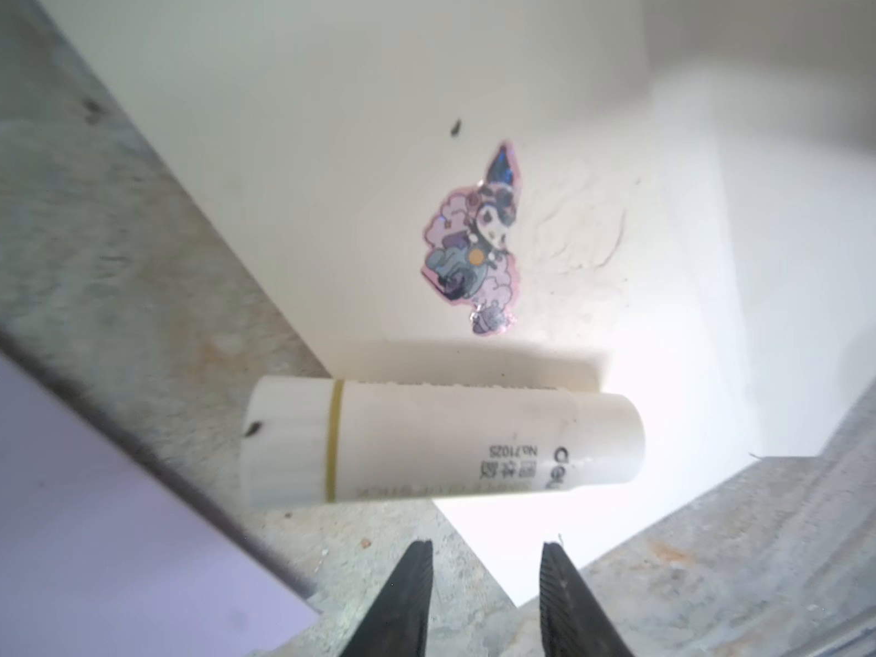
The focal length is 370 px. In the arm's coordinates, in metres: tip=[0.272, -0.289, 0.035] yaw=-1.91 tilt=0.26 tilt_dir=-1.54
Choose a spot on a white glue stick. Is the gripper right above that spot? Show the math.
White glue stick: at (434, 448)
Spot straight below the gripper: (465, 494)
Gap right in the image ≈ -0.011 m
Gap up in the image ≈ 0.035 m
Image right, in the arm's axes = (cos(yaw), sin(yaw)) = (cos(-1.91), sin(-1.91)) = (-0.333, -0.943)
Image up, in the arm's axes = (-sin(yaw), cos(yaw)) = (0.943, -0.333)
Move = gap right × image right + gap up × image up = -0.011 × (-0.333, -0.943) + 0.035 × (0.943, -0.333) = (0.037, -0.001) m
New position = tip + move = (0.272, -0.289) + (0.037, -0.001) = (0.309, -0.290) m
Distance to move = √(0.037² + (-0.001)²) = 0.037 m
Lined up (within 0.02 m)? 0.037 ≥ 0.02, so no
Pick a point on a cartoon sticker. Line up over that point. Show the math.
Cartoon sticker: at (479, 241)
Spot straight below the gripper: (465, 494)
Gap right in the image ≈ 0.004 m
Gap up in the image ≈ 0.071 m
Image right, in the arm's axes = (cos(yaw), sin(yaw)) = (cos(-1.91), sin(-1.91)) = (-0.333, -0.943)
Image up, in the arm's axes = (-sin(yaw), cos(yaw)) = (0.943, -0.333)
Move = gap right × image right + gap up × image up = 0.004 × (-0.333, -0.943) + 0.071 × (0.943, -0.333) = (0.066, -0.027) m
New position = tip + move = (0.272, -0.289) + (0.066, -0.027) = (0.338, -0.316) m
Distance to move = √(0.066² + (-0.027)²) = 0.071 m
Lined up already (within 0.02 m)? 0.071 ≥ 0.02, so no
